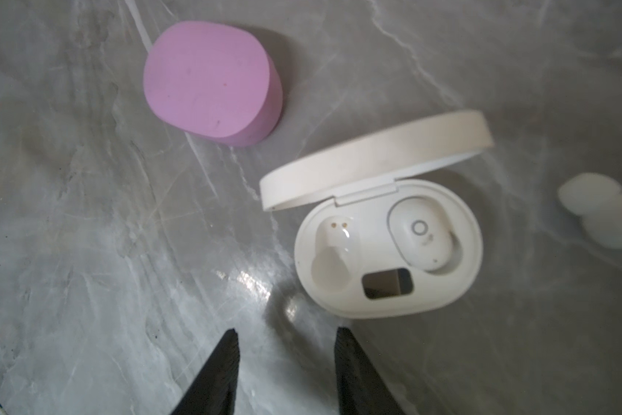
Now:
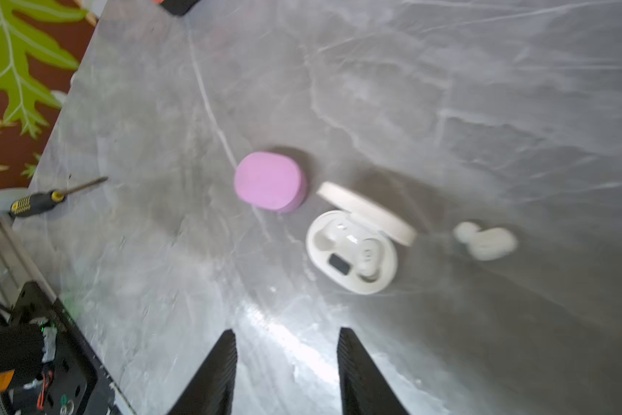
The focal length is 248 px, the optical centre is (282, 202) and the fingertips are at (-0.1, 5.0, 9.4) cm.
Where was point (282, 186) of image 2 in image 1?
[236, 92]
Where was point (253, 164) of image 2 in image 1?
[179, 44]
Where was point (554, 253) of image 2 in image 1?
out of view
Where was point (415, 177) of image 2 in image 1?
[489, 86]
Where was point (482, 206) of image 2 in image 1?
[618, 143]
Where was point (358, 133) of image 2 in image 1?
[383, 0]
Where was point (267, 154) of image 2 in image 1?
[208, 25]
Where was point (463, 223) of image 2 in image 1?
[582, 176]
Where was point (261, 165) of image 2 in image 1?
[195, 44]
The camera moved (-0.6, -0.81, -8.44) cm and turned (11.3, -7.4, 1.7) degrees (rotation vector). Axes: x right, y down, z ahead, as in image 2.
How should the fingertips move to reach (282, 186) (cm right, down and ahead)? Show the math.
Match in image 1: (236, 92)
Lens distortion: small
Without the rotation = (236, 92) rotated by (-11.3, 7.4, -1.7) degrees = (268, 149)
Parallax in y = 149 - 186 = -37 px
Pixels from centre = 149 - 202 = -53 px
Depth = (focal length * move down - pixels from centre * move ahead) / parallax = (248 * (-0.81) - (-53) * (-8.44)) / (-37) = (-200.88 - 447.32) / (-37) = -648.2 / (-37) = 17.5 cm
Right of the camera = (x - centre x) * depth / focal length = (282 - 282) * 17.5 / 248 = 0.0 cm
Down from the camera = (y - centre y) * depth / focal length = (186 - 202) * 17.5 / 248 = -1.1 cm
Offset = (right, down, depth) - fingertips = (0.0, -1.1, 17.5) - (-0.1, 5.0, 9.4) = (0.1, -6.1, 8.1) cm
Would closing now pinch that exact spot? no
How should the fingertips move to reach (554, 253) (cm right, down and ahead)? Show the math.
Match in image 1: out of view, so can't triangulate
Estimated depth ~ 13.4 cm
Right of the camera ~ 14.8 cm
Down from the camera ~ 2.6 cm
Offset = (right, down, depth) - fingertips = (14.8, 2.6, 13.4) - (-0.1, 5.0, 9.4) = (14.9, -2.4, 4.0) cm
Would closing now pinch that exact spot? no
